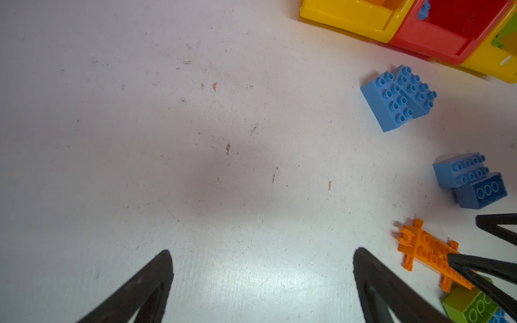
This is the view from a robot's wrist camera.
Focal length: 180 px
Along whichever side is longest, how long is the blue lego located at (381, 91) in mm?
The overall length of the blue lego located at (381, 91) works out to 62 mm.
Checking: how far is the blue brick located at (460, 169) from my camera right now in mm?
The depth at the blue brick located at (460, 169) is 235 mm.
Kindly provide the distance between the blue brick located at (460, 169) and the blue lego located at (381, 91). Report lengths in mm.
In the real scene, the blue brick located at (460, 169) and the blue lego located at (381, 91) are separated by 145 mm, point to point.
